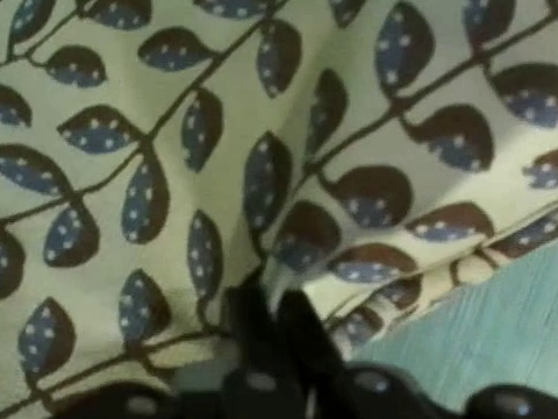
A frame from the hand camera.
Depth reading at point x=355, y=167?
A: 493 millimetres
B: 291 millimetres
C: 834 millimetres
D: 172 millimetres
D
Point x=208, y=281 — depth?
A: 323 millimetres
B: 175 millimetres
C: 95 millimetres
B
Where along the depth axis is point x=286, y=348, counting from the camera?
A: 44 millimetres
B: 25 millimetres
C: 80 millimetres
D: 144 millimetres
D
How far back from the lens is point x=557, y=338?
A: 602 millimetres
B: 274 millimetres
A
Measure point x=150, y=167 to point x=208, y=281, straight line.
A: 29 millimetres
B: 47 millimetres
C: 75 millimetres
A
